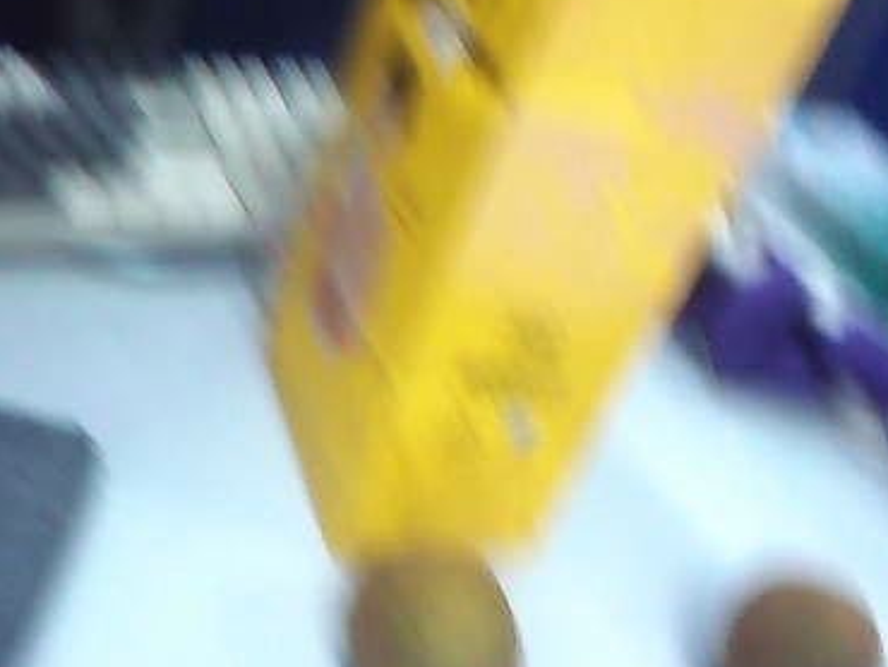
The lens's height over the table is 0.318 metres.
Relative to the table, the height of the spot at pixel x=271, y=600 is 0.000 metres.
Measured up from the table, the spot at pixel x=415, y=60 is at 0.186 metres.
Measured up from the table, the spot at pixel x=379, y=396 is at 0.080 metres.
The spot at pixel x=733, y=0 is 0.242 metres above the table.
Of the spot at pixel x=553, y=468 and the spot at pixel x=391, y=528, the spot at pixel x=553, y=468 is higher.
